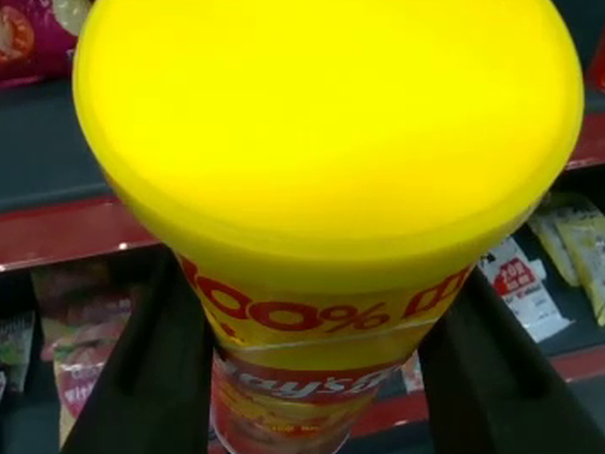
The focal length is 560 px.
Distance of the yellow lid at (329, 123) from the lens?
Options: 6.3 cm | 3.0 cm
6.3 cm
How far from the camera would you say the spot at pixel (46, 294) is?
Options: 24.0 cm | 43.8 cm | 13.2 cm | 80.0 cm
80.0 cm
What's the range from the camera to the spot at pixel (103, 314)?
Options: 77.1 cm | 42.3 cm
77.1 cm
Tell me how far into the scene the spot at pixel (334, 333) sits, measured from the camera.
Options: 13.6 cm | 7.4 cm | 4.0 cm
7.4 cm
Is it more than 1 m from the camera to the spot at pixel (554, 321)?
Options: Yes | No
No
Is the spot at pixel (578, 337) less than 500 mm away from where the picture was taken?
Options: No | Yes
No
